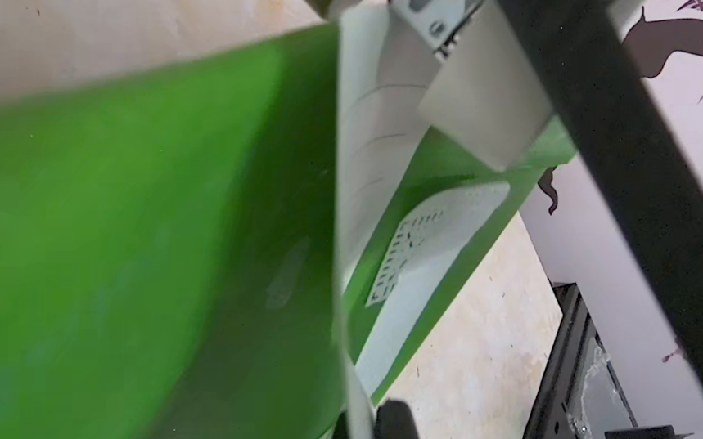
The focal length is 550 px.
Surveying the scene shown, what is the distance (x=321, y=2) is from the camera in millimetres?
73

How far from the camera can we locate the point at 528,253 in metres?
0.717

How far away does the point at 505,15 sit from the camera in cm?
6.0

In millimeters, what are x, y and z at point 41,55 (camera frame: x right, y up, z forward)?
(-156, 79, 271)

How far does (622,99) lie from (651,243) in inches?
0.59

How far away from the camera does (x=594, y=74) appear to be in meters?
0.058

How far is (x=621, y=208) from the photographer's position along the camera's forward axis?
2.37 inches

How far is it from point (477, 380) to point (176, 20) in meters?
0.388

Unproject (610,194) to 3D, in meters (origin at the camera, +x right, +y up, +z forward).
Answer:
(0.029, 0.003, 0.060)

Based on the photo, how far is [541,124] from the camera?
0.070 meters

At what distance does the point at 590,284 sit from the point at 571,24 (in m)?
0.817

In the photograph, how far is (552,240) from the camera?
0.810 m

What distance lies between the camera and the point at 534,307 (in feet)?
2.216
